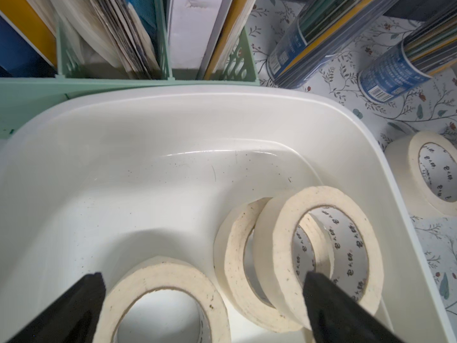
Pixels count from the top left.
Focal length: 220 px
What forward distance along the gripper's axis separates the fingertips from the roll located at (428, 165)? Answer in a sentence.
Along the gripper's pointing direction, the roll located at (428, 165) lies ahead of the fingertips by 0.241 m.
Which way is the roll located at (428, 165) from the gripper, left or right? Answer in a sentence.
Relative to the end effector, the roll located at (428, 165) falls on the right.
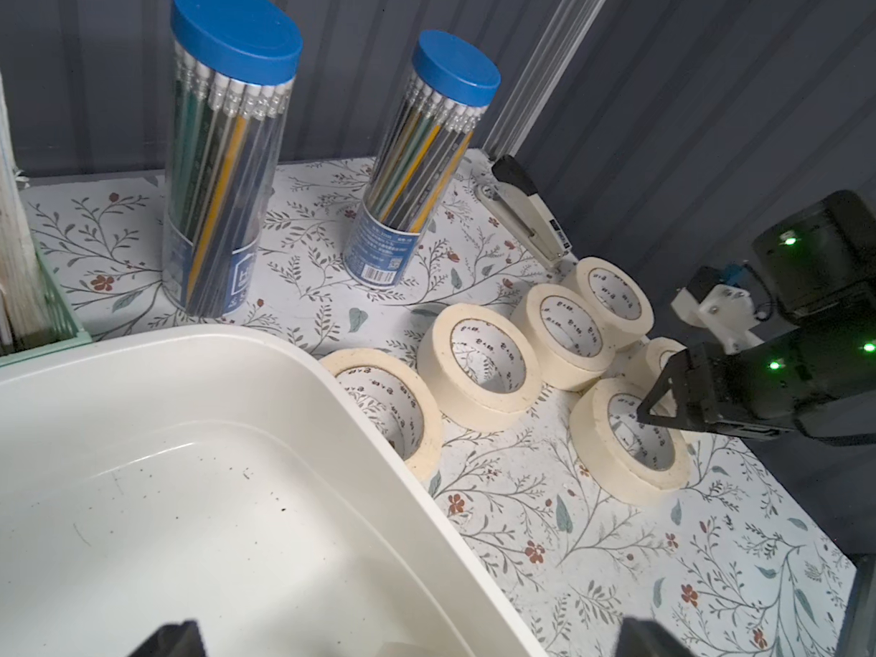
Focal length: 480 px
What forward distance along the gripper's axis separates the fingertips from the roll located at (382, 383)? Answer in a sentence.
Along the gripper's pointing direction, the roll located at (382, 383) lies ahead of the fingertips by 0.288 m.
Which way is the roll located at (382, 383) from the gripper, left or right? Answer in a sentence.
Relative to the end effector, the roll located at (382, 383) falls on the left.
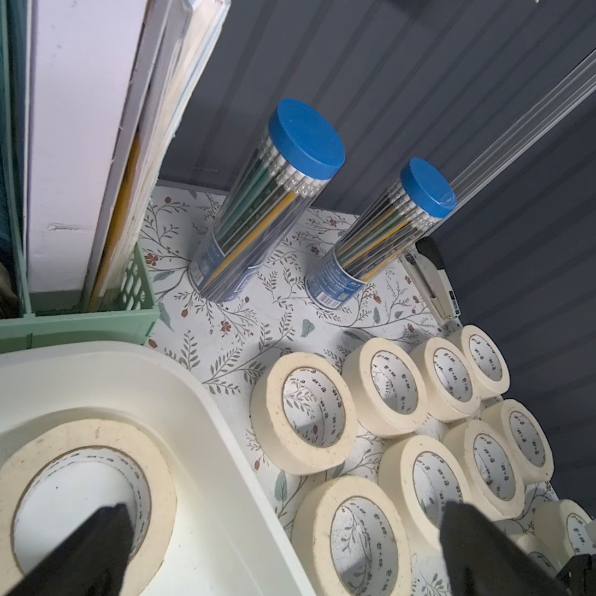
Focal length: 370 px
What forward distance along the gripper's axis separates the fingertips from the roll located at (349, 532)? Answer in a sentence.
Along the gripper's pointing direction, the roll located at (349, 532) lies ahead of the fingertips by 0.176 m.
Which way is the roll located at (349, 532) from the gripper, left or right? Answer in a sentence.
Relative to the end effector, the roll located at (349, 532) falls on the right.
